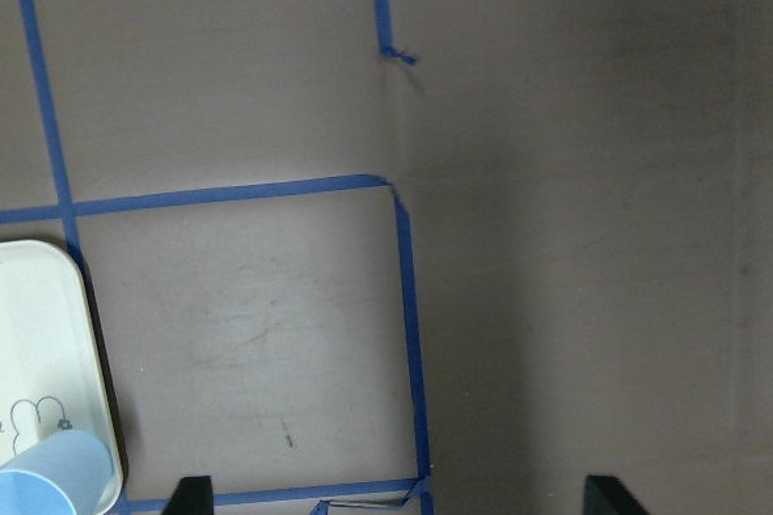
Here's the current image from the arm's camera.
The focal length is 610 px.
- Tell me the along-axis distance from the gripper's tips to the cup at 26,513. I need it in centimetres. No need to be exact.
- 26 cm
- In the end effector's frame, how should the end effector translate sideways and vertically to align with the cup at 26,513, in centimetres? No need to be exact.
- Left: 25 cm; down: 15 cm
